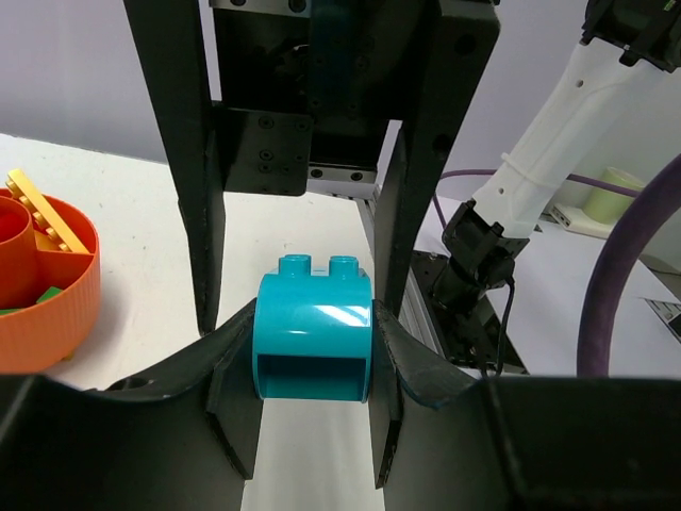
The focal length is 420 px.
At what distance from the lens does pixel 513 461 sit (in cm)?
3.4

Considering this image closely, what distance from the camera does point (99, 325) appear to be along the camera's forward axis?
39.4cm

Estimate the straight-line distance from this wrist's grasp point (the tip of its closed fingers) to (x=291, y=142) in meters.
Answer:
0.075

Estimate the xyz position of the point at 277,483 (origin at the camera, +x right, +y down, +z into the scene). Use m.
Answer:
(-0.045, 0.181, 0.336)

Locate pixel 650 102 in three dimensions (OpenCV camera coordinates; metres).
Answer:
(0.607, -0.299, 0.788)

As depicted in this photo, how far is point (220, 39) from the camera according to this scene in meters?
0.149

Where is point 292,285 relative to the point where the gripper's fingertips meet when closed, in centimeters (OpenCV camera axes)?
(-0.6, -0.9, -2.9)

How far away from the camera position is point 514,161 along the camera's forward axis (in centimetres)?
43.0

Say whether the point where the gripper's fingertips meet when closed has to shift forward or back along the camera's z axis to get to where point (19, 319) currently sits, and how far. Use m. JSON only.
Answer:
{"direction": "forward", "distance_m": 0.133}

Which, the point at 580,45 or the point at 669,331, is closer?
the point at 580,45

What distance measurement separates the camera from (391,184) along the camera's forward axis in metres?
0.167

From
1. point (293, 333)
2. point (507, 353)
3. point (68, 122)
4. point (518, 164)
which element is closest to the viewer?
point (293, 333)

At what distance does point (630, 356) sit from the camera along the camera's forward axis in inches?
24.54

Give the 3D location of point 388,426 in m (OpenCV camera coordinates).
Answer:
(0.011, 0.033, 0.081)

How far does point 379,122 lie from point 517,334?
19.32 inches

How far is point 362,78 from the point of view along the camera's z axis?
156 mm

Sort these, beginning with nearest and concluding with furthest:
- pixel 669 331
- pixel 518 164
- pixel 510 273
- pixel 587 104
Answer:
pixel 587 104, pixel 518 164, pixel 510 273, pixel 669 331

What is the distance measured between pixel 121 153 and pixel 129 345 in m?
0.393

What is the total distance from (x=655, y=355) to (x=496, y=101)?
18.74 inches

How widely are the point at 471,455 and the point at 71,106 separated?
2.384ft

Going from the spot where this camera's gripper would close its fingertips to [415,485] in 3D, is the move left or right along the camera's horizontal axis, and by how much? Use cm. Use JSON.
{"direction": "right", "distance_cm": 1.9}

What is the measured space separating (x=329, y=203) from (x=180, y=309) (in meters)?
0.327

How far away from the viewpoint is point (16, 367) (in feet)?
0.998

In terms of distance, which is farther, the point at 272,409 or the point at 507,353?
the point at 507,353

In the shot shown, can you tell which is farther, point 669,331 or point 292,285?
point 669,331

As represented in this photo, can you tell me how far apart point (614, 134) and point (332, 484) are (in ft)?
2.822

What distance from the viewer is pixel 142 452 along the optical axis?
0.056 metres
